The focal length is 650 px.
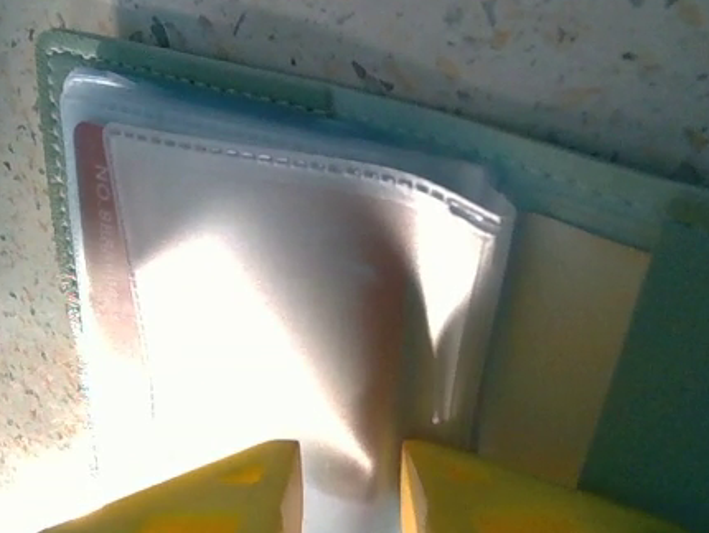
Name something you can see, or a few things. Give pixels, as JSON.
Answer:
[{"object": "clear sleeve", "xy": [276, 309]}]

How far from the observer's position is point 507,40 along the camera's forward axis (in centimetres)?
7.1

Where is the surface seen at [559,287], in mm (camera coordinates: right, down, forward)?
(22, 2, 71)

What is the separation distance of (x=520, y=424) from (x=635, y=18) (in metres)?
0.048

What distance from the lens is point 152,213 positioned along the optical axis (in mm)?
96

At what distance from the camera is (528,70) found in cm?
7.1

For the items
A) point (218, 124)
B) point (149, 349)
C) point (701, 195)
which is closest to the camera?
point (701, 195)

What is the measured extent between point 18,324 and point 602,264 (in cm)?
15.0

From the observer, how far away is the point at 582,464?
77mm

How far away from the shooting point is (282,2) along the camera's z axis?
0.283 feet

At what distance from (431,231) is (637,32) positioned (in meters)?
0.029

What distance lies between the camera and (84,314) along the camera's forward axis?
0.418 feet

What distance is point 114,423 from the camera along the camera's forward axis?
13.6 centimetres

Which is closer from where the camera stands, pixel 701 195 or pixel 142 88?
pixel 701 195

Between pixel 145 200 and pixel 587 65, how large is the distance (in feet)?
0.209

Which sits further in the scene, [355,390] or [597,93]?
[355,390]

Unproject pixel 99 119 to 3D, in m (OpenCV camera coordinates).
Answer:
(-0.038, -0.022, 0.095)

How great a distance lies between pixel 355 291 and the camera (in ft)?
0.269
